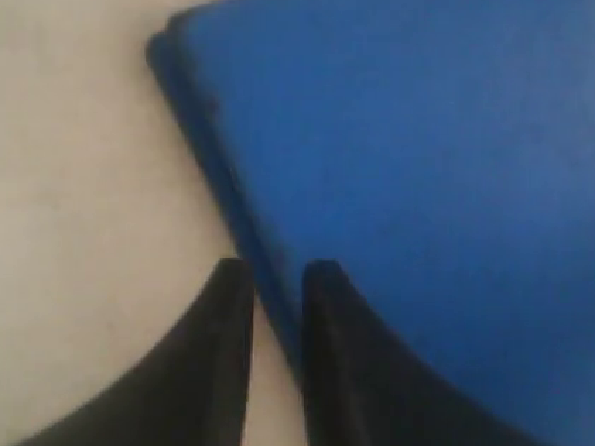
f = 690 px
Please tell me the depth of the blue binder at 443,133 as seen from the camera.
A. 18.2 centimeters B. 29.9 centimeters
A.
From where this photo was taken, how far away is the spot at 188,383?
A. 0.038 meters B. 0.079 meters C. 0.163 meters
B.
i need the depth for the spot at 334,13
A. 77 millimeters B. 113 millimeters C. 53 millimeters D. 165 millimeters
D.
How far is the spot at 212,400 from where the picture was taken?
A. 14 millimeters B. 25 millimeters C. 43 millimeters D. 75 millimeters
D.
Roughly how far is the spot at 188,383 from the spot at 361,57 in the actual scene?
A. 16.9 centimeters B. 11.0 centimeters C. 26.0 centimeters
B.
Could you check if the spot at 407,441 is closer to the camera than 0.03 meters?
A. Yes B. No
B.
